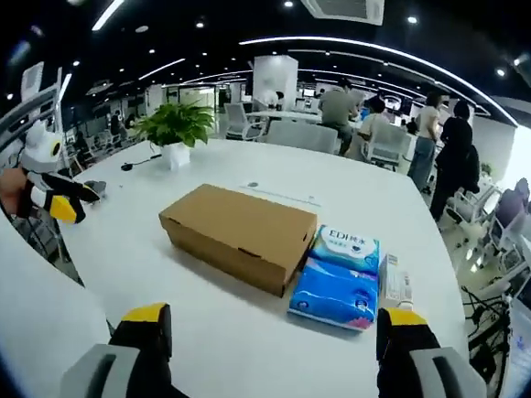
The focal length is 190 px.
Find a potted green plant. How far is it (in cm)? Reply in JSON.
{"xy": [178, 123], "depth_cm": 71.8}
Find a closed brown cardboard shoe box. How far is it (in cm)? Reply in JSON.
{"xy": [239, 233], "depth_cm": 33.2}
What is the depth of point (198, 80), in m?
4.721
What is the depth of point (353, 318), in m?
0.244
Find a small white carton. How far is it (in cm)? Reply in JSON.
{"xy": [395, 284], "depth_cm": 26.2}
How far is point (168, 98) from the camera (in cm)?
468.0
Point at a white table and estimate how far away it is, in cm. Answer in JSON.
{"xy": [198, 311], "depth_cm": 30.2}
